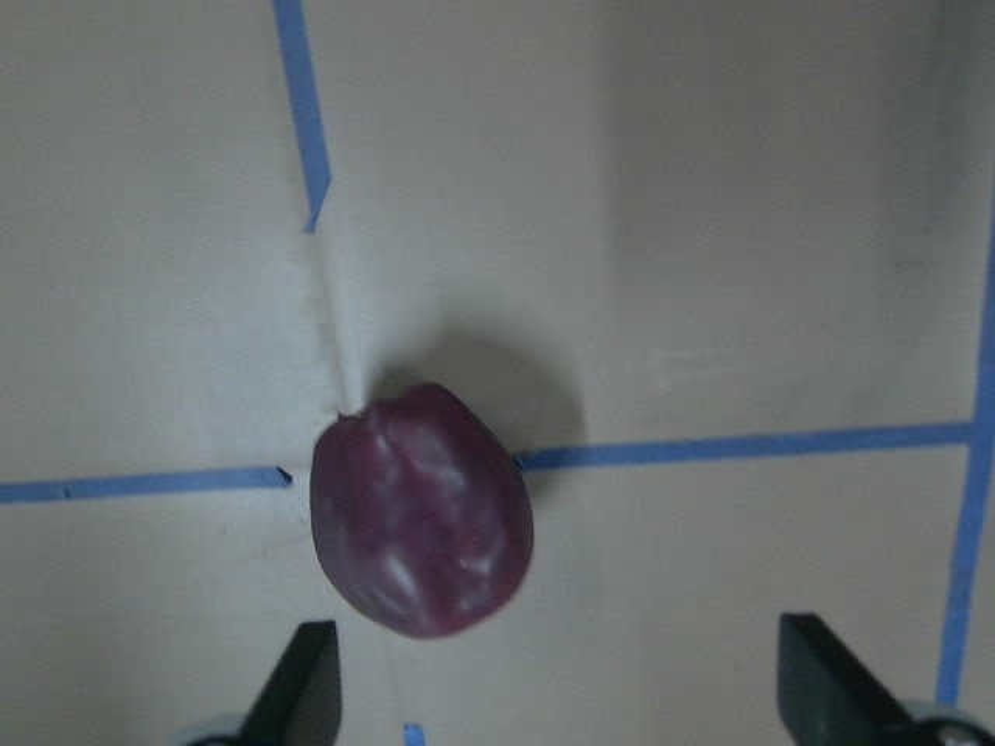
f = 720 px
### Looking at this frame, how far are the fingertips from the dark maroon apple?
approx 0.098 meters

